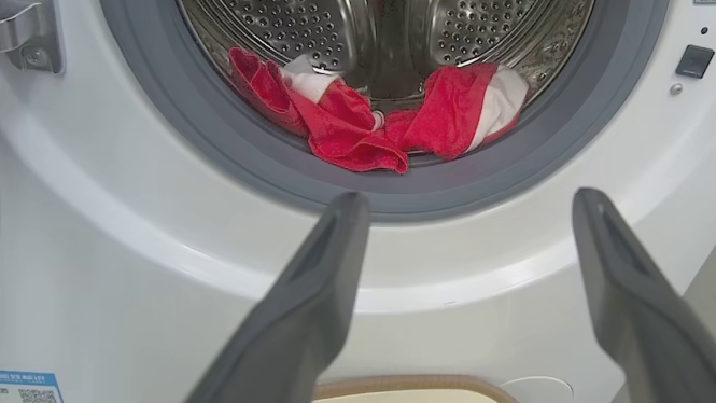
**Question:** I want to know how far the point at x=416, y=134 is from the camera.
**Answer:** roughly 43.9 cm

**Question:** Figure out whether the point at x=475, y=276 or the point at x=122, y=169 is nearer the camera.
**Answer:** the point at x=122, y=169

**Question:** nearer the camera? the point at x=148, y=335 or the point at x=106, y=233
**Answer:** the point at x=106, y=233

**Question:** In this photo, does the point at x=479, y=241 lie less than 20 cm from the point the shot was taken from? Return a boolean.
**Answer:** false

**Question:** How far away from the viewer does the point at x=170, y=266 sit?
**Answer:** roughly 41.3 cm

**Question:** Between the point at x=416, y=134 and the point at x=148, y=335, how far is it?
**Answer:** roughly 26.3 cm

